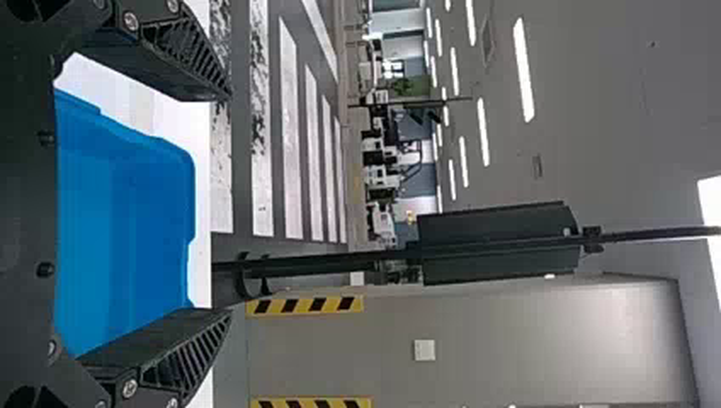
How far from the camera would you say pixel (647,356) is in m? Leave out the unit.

2.11

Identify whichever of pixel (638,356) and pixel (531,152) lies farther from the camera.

pixel (531,152)

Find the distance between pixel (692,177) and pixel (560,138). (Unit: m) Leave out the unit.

1.61

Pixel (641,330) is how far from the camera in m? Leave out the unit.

2.13

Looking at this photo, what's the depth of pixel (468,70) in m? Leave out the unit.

6.42

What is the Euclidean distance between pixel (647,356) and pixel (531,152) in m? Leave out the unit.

2.62

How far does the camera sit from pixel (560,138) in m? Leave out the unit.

3.57

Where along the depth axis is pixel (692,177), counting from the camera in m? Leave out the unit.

2.04

